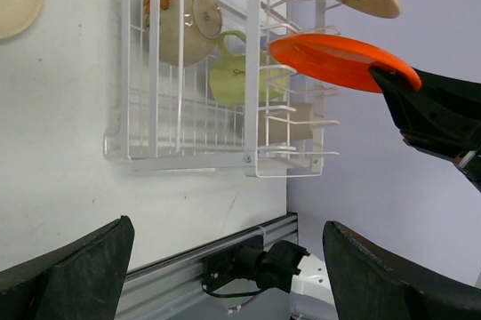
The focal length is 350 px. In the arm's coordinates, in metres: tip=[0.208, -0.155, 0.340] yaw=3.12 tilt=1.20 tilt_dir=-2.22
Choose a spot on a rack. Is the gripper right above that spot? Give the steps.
Rack: pixel (169, 124)
Spot straight below the gripper: left of the picture
Offset right in the picture ~ 0.282 m
Offset up in the picture ~ 0.100 m
Picture right, in the arm's axes = (cos(yaw), sin(yaw)) = (cos(3.12), sin(3.12)) = (-1.000, 0.022)
Picture up, in the arm's axes = (-sin(yaw), cos(yaw)) = (-0.022, -1.000)
Move = offset right * picture right + offset up * picture up = 0.282 * (-1.000, 0.022) + 0.100 * (-0.022, -1.000) = (-0.284, -0.094) m
Target = tip + move = (0.208, -0.155) + (-0.284, -0.094) = (-0.076, -0.249) m
Distance to move = sqrt((-0.284)**2 + (-0.094)**2) = 0.299 m
Lined up (within 0.02 m)? 0.299 >= 0.02, so no
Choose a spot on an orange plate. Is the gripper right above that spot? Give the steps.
Orange plate: pixel (337, 60)
Spot straight below the gripper: left of the picture
Offset right in the picture ~ 0.222 m
Offset up in the picture ~ 0.136 m
Picture right, in the arm's axes = (cos(yaw), sin(yaw)) = (cos(3.12), sin(3.12)) = (-1.000, 0.022)
Picture up, in the arm's axes = (-sin(yaw), cos(yaw)) = (-0.022, -1.000)
Move = offset right * picture right + offset up * picture up = 0.222 * (-1.000, 0.022) + 0.136 * (-0.022, -1.000) = (-0.225, -0.131) m
Target = tip + move = (0.208, -0.155) + (-0.225, -0.131) = (-0.017, -0.286) m
Distance to move = sqrt((-0.225)**2 + (-0.131)**2) = 0.260 m
Lined up (within 0.02 m)? 0.260 >= 0.02, so no
